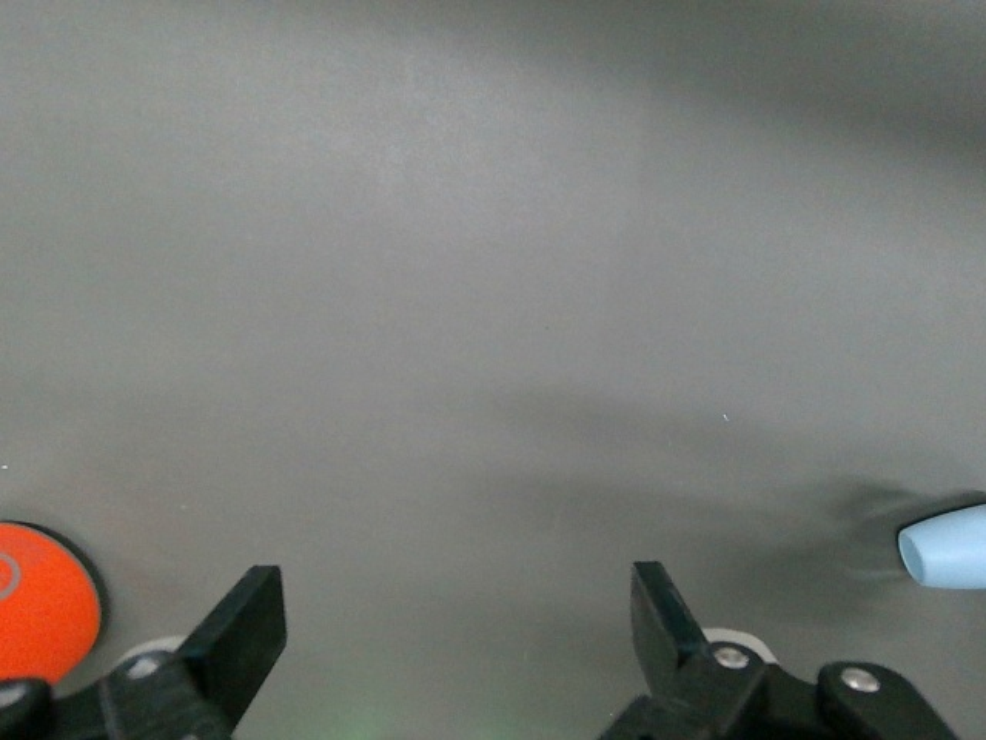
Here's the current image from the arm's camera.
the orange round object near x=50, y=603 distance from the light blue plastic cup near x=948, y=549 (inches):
32.7
